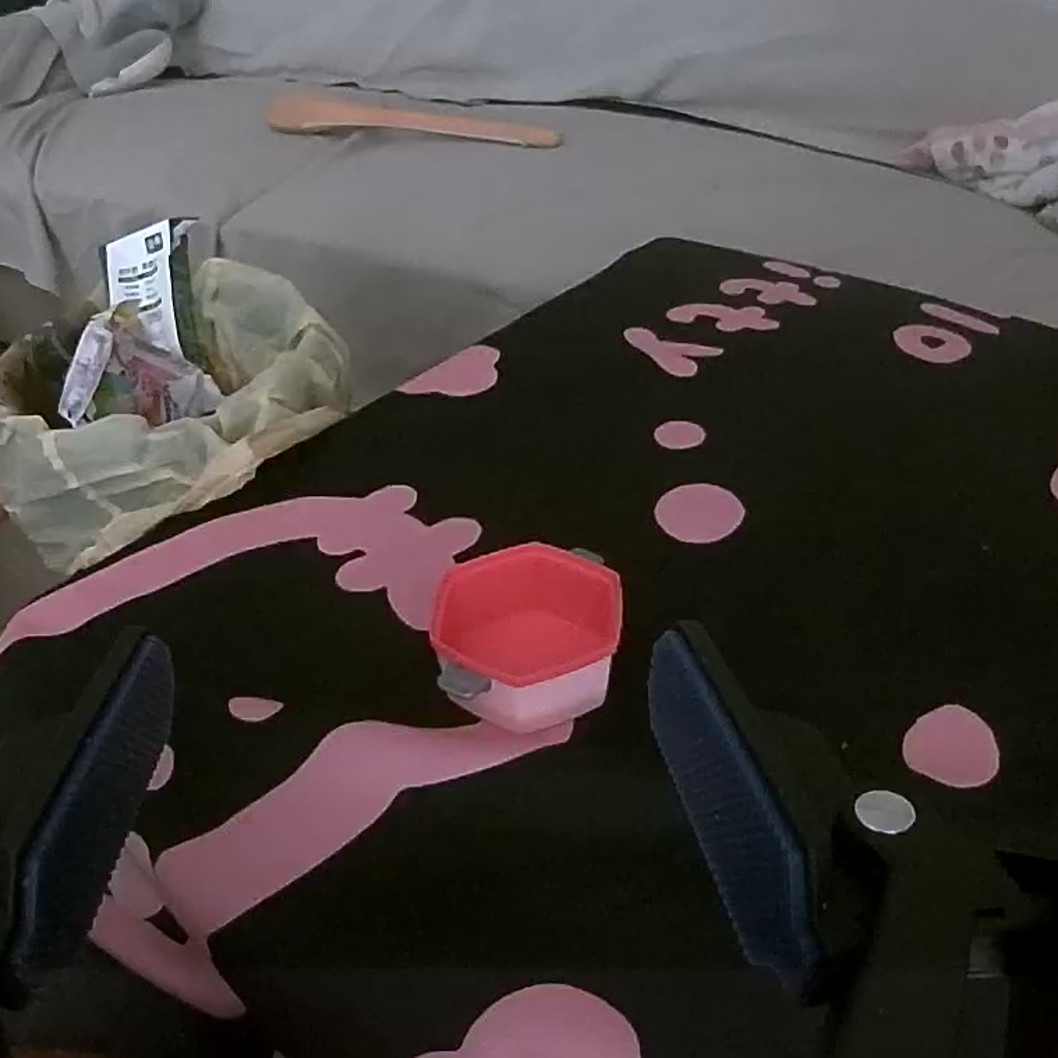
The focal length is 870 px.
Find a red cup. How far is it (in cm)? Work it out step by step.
Location: (529, 637)
Endpoints: (431, 619), (615, 654)
Span in pixels = sqrt((615 - 431)**2 + (654 - 619)**2) = 187 px
Physical span ~ 6.4 cm
Distance = focal length * physical span / span in pixels = 870 * 6.4 / 187 = 29.8 cm
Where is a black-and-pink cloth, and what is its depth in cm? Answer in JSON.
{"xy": [898, 602], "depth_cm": 30.9}
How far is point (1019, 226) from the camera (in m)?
0.806
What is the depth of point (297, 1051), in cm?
20.8
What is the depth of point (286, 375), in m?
0.469
